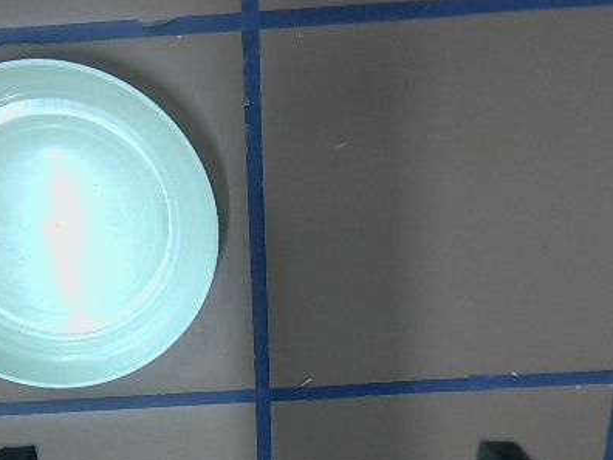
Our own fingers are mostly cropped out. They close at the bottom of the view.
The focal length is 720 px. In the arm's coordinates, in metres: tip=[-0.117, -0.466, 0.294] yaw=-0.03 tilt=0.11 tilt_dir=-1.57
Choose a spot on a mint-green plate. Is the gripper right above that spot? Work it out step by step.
Mint-green plate: pixel (48, 206)
Where the gripper would land: (231, 192)
Gap right in the image ≈ -0.111 m
Gap up in the image ≈ -0.005 m
Image right, in the arm's axes = (cos(yaw), sin(yaw)) = (cos(-0.03), sin(-0.03)) = (1.000, -0.030)
Image up, in the arm's axes = (-sin(yaw), cos(yaw)) = (0.030, 1.000)
Move = gap right · image right + gap up · image up = -0.111 · (1.000, -0.030) + (-0.005) · (0.030, 1.000) = (-0.111, -0.002) m
Goal = tip + move = (-0.117, -0.466) + (-0.111, -0.002) = (-0.228, -0.468) m
Length of the move = √((-0.111)² + (-0.002)²) = 0.111 m
Lined up (within 0.02 m)? 0.111 ≥ 0.02, so no
